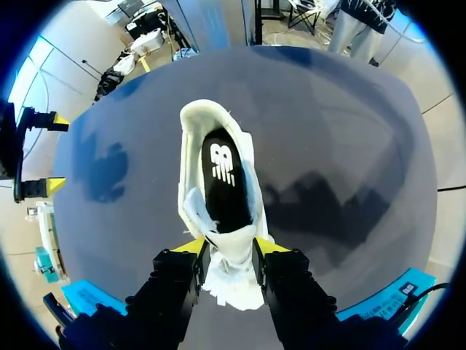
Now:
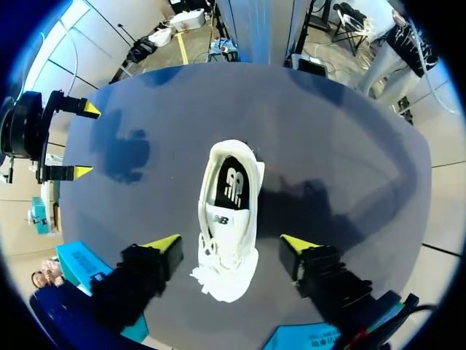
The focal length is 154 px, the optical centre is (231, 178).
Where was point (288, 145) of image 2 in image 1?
[270, 112]
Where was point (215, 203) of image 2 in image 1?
[205, 189]
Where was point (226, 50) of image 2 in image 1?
[188, 57]
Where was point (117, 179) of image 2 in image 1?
[102, 200]
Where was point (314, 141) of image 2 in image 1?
[296, 102]
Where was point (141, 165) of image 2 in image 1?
[122, 178]
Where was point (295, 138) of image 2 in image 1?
[276, 104]
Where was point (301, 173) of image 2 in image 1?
[293, 137]
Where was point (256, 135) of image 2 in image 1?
[234, 112]
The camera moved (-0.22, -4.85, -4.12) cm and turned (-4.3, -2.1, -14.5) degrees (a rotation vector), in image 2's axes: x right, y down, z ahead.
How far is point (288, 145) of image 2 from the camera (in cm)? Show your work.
Same point in image 1: (270, 112)
Lens distortion: too large to triangulate
Estimated depth ≈ 27.7 cm
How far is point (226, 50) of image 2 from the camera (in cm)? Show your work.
Same point in image 1: (188, 57)
Lens distortion: too large to triangulate
Estimated depth ≈ 76.1 cm
